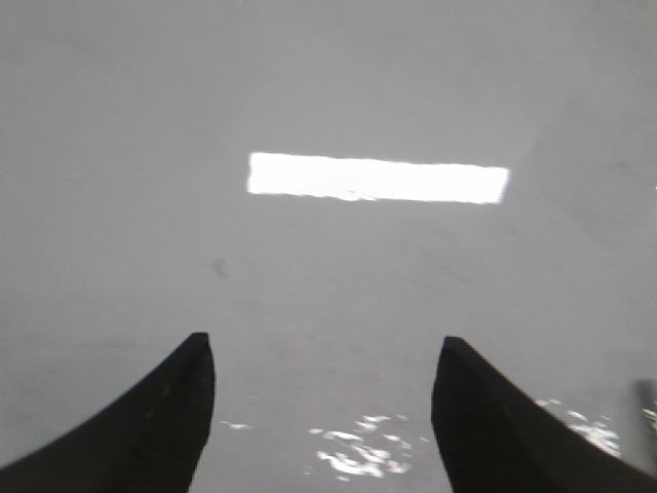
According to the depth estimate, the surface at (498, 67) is 26.5 cm from the camera.
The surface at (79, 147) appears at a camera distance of 19.4 cm.
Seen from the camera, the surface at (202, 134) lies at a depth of 20.9 cm.
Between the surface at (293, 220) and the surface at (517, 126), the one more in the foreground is the surface at (293, 220).
